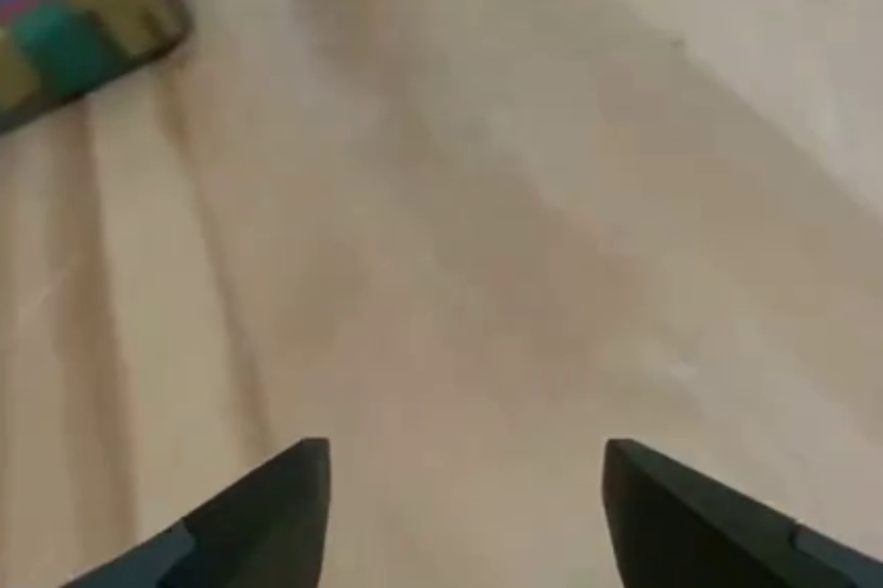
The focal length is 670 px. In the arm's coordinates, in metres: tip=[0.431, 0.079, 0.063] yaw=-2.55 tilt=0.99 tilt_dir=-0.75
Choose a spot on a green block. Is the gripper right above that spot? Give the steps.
Green block: pixel (58, 35)
Spot straight below the gripper: (538, 569)
Offset right in the image ≈ -0.200 m
Offset up in the image ≈ 0.266 m
Image right, in the arm's axes = (cos(yaw), sin(yaw)) = (cos(-2.55), sin(-2.55)) = (-0.830, -0.558)
Image up, in the arm's axes = (-sin(yaw), cos(yaw)) = (0.558, -0.830)
Move = offset right × image right + offset up × image up = -0.200 × (-0.830, -0.558) + 0.266 × (0.558, -0.830) = (0.314, -0.109) m
New position = tip + move = (0.431, 0.079) + (0.314, -0.109) = (0.745, -0.030) m
Length of the move = √(0.314² + (-0.109)²) = 0.332 m
Lined up (within 0.02 m)? 0.332 ≥ 0.02, so no
